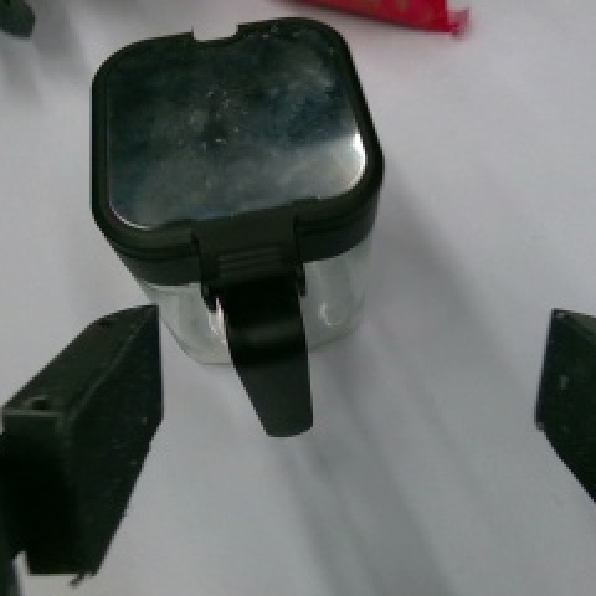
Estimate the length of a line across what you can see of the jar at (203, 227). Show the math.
Actual size ≈ 6.7 cm
Opposite edges: (100, 227), (371, 227)
Size in the image = 371 − 100 = 271 px
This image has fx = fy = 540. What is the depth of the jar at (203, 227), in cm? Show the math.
Distance = focal length × actual size ÷ size in the image = 540 × 6.7 ÷ 271 = 13.4 cm
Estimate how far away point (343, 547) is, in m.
0.176
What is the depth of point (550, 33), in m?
0.279
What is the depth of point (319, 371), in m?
0.203
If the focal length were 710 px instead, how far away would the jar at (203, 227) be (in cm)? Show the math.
Distance = focal length × actual size ÷ size in the image = 710 × 6.7 ÷ 271 = 17.6 cm
